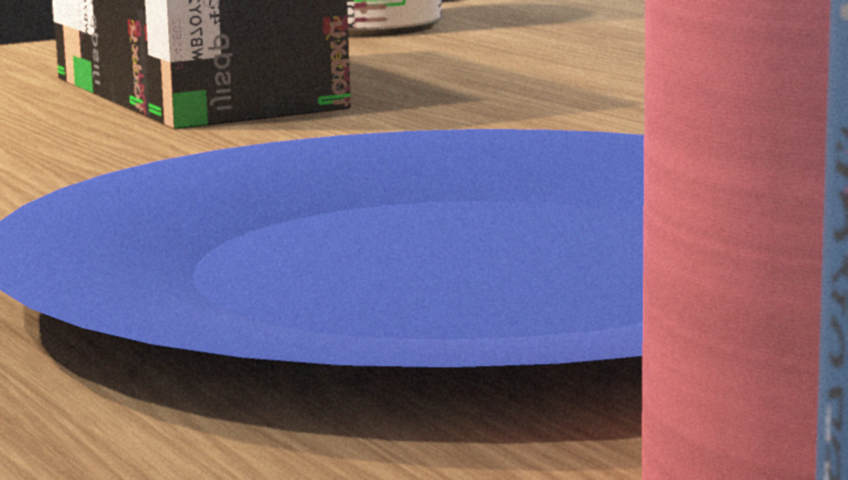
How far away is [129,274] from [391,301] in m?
0.06

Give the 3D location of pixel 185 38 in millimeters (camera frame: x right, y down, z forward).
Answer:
(-80, -68, 629)

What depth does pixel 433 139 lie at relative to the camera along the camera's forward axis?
539 millimetres

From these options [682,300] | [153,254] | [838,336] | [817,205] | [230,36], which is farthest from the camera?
[230,36]

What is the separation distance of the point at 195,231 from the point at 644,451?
0.628 feet

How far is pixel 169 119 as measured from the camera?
63.6 centimetres

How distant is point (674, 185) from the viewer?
0.28m

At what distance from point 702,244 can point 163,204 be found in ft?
0.76

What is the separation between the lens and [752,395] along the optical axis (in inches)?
10.63

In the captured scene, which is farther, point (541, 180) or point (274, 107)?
point (274, 107)

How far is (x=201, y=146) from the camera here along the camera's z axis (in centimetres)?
60.5

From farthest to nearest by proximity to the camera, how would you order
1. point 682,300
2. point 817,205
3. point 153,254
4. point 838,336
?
point 153,254 > point 682,300 > point 817,205 > point 838,336

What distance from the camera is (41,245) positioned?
16.96 inches

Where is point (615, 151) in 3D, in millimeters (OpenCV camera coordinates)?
(53, -25, 522)

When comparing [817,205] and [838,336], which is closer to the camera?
[838,336]

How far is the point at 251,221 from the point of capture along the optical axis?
0.48m

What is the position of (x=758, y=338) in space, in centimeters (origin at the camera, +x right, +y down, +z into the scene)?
(4.8, 1.4, 26.7)

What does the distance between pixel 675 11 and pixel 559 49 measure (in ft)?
1.71

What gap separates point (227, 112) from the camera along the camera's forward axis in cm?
64.2

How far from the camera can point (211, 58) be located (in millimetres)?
635

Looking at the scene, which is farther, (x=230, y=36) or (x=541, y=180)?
(x=230, y=36)

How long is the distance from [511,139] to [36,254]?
0.536ft

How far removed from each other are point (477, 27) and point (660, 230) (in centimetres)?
58.6
